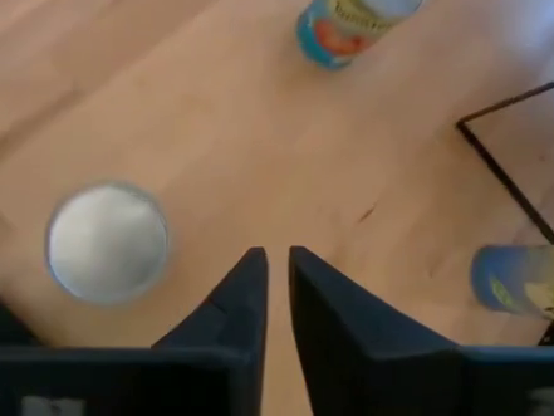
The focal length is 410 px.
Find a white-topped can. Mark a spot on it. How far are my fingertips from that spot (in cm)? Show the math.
Where the fingertips would meet: pixel (272, 265), depth ≈ 11.0 cm
White-topped can: pixel (107, 243), depth ≈ 22.5 cm
Ahead = object depth - fingertip depth = 22.5 - 11.0 = 11.5 cm
Right of the fingertips ≈ -8.1 cm
Down from the fingertips ≈ 0.8 cm
Total distance = √(ahead² + right² + down²) = √(11.5² + (-8.1)² + 0.8²) = 14.1 cm
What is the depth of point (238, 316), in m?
0.067
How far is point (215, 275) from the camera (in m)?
0.340
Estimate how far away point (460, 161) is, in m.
0.424
